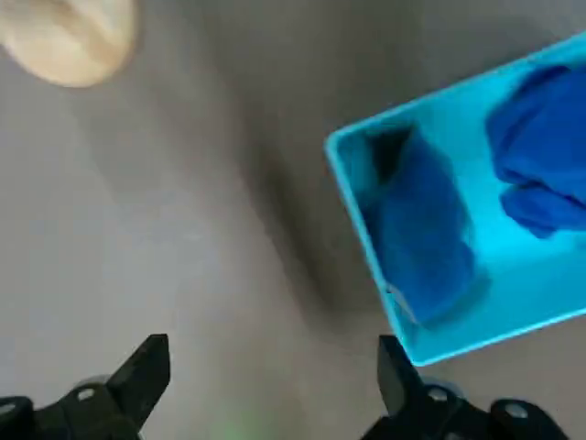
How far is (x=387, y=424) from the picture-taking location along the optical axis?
3.04 inches

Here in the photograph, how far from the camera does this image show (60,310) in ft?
1.47

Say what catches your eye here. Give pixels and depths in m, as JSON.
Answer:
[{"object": "box", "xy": [522, 285], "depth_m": 0.390}]

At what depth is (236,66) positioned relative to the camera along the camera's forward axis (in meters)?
0.38

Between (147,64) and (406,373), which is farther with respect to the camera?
(147,64)

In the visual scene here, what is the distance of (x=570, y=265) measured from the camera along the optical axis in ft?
1.27

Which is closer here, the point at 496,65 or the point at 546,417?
the point at 546,417

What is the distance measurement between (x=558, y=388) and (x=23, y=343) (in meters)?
0.70

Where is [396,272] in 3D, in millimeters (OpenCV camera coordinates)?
(100, 47, 350)

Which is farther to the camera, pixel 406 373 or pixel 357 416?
pixel 357 416

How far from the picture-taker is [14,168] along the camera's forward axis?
1.335 feet

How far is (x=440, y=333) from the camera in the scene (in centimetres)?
36.9

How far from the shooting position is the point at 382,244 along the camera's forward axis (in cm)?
35.4

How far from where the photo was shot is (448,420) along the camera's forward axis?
86 millimetres

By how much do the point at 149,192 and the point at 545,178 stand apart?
0.41m

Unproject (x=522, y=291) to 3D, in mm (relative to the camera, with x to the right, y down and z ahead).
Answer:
(247, 72, 382)

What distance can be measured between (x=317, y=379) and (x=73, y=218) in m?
0.36

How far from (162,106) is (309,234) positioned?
21.8 centimetres
